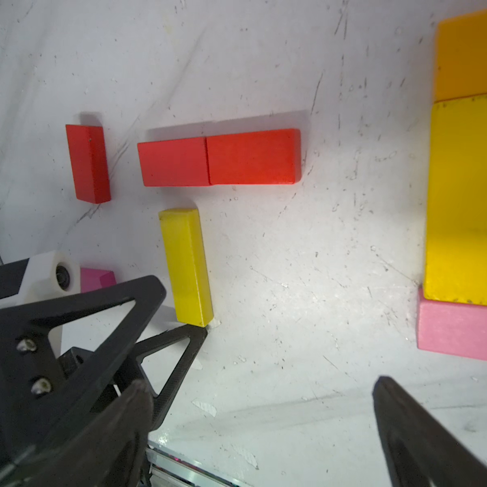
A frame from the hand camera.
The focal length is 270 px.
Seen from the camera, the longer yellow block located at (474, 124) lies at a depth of 0.12 m.
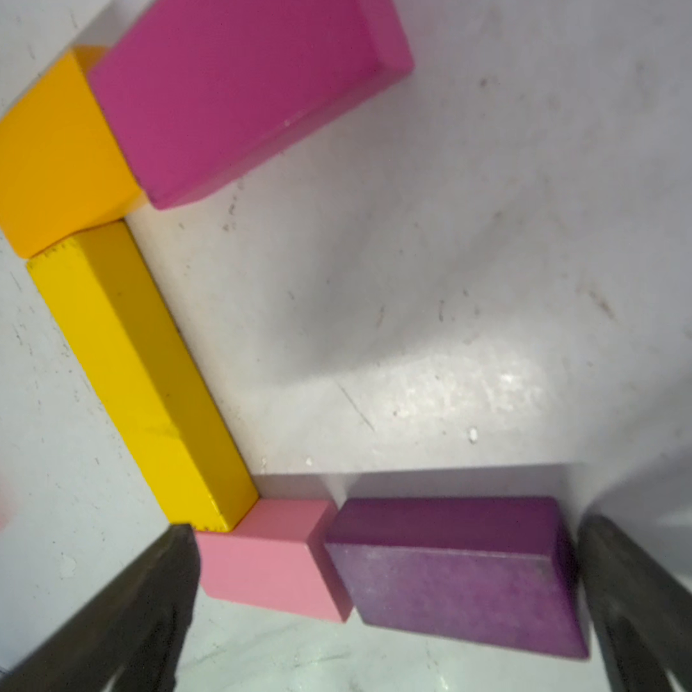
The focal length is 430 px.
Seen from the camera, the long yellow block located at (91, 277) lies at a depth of 0.11 m.
